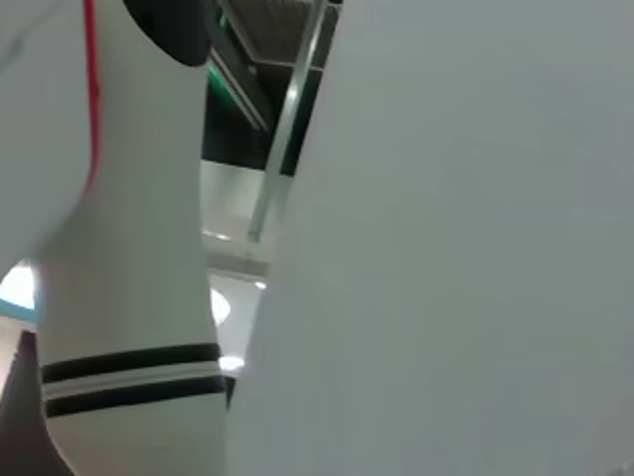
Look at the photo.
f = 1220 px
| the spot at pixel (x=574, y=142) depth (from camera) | 81.8cm |
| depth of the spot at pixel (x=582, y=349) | 77.4cm |
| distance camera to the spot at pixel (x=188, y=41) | 46.1cm |
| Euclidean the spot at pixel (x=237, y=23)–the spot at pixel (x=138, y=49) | 454.3cm |
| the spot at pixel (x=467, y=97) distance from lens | 84.1cm |
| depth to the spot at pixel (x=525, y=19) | 85.1cm |
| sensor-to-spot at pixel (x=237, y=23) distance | 490.6cm |
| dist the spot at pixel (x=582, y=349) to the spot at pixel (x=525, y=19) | 23.8cm |
